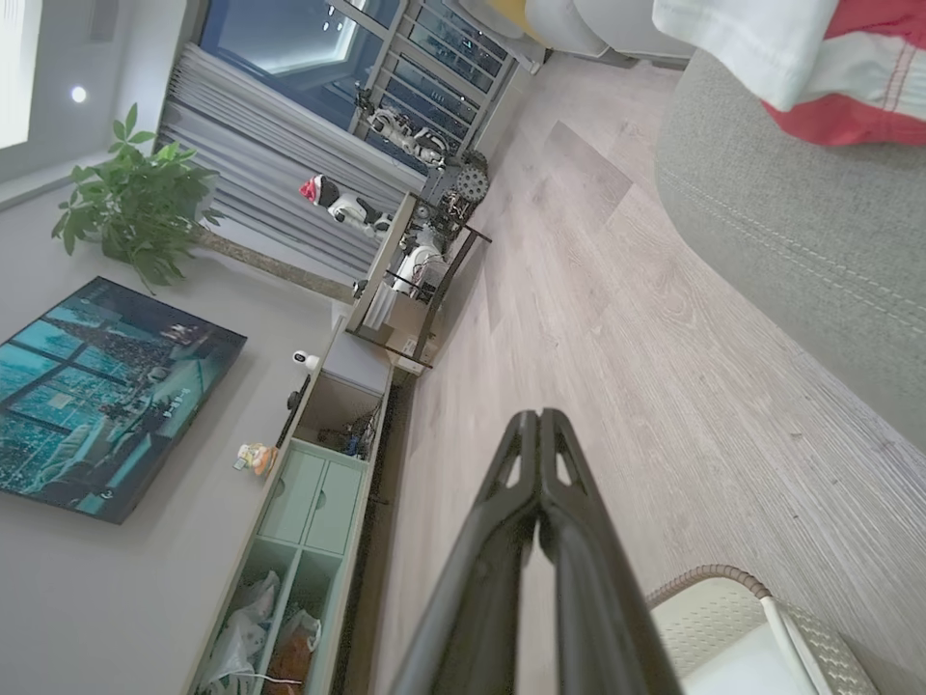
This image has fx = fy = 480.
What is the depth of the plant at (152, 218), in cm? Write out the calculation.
Real span ≈ 78.2 cm
Edges: (88, 168), (190, 248)
Span in the image = √((190 − 88)² + (248 − 168)²) = 130 px
Distance = focal length × real span ÷ span in the image = 480 × 78.2 ÷ 130 = 288.7 cm
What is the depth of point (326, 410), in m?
2.378
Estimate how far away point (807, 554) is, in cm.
49.9
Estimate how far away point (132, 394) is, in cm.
213.6
